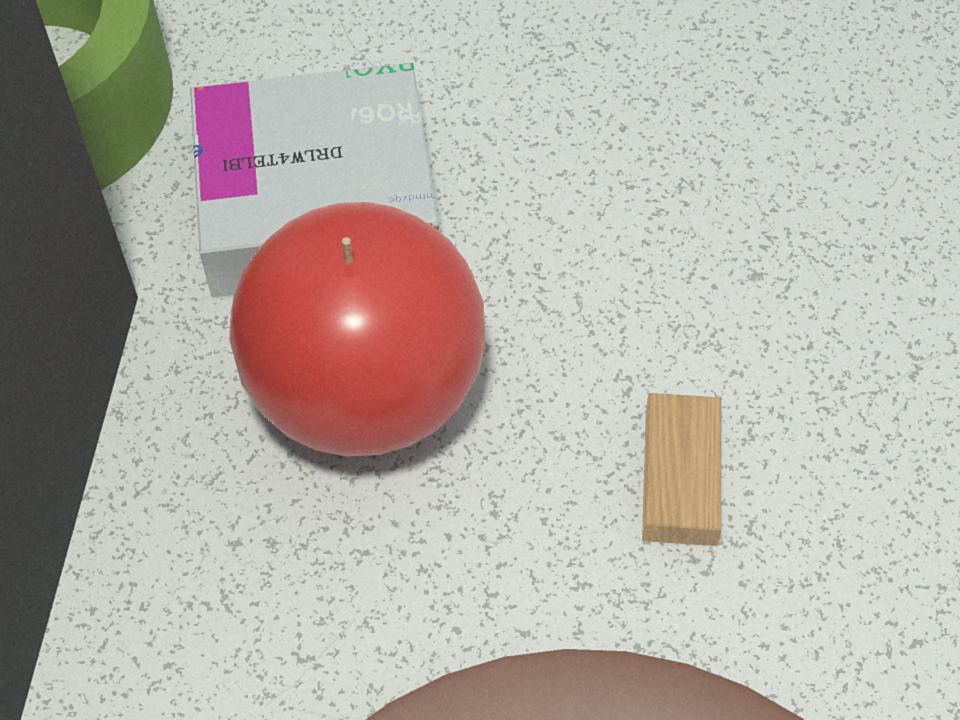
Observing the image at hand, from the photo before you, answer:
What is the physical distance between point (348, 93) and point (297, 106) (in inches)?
0.74

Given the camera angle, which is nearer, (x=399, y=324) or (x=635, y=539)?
(x=399, y=324)

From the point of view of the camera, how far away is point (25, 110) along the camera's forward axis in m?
0.432

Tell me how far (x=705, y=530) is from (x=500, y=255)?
0.130m

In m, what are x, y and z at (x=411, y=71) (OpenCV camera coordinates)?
(-0.025, -0.104, 0.571)

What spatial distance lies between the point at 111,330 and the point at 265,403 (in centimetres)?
7.6

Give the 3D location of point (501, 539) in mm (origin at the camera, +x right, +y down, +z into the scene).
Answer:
(7, 57, 504)

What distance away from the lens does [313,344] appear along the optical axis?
1.523 feet

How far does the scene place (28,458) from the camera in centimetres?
46.0

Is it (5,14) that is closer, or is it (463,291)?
(5,14)

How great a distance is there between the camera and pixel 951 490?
511mm

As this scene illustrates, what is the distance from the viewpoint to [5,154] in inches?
16.56

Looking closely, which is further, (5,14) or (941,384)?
(941,384)

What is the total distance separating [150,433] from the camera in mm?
526

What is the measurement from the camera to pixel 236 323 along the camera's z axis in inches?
19.06

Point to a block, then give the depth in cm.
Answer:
(682, 469), 50.2 cm

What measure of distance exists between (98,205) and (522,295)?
0.147m

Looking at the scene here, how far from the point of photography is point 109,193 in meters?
0.579
